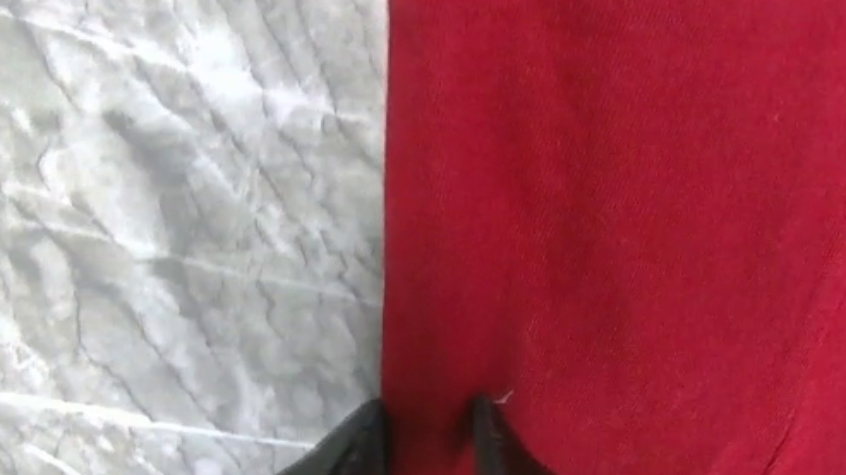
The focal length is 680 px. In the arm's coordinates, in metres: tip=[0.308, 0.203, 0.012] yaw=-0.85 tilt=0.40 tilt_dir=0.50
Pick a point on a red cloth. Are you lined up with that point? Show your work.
Red cloth: pixel (687, 146)
Going straight down, the gripper lands at: (427, 414)
Gap right in the picture ≈ 0.050 m
Gap up in the picture ≈ 0.057 m
Picture right, in the arm's axes = (cos(yaw), sin(yaw)) = (cos(-0.85), sin(-0.85)) = (0.660, -0.751)
Picture up, in the arm's axes = (-sin(yaw), cos(yaw)) = (0.751, 0.660)
Move = gap right × picture right + gap up × picture up = 0.050 × (0.660, -0.751) + 0.057 × (0.751, 0.660) = (0.076, 0.000) m
New position = tip + move = (0.308, 0.203) + (0.076, 0.000) = (0.384, 0.203) m
Distance to move = √(0.076² + 0.000²) = 0.076 m
Lined up (within 0.02 m)? 0.076 ≥ 0.02, so no
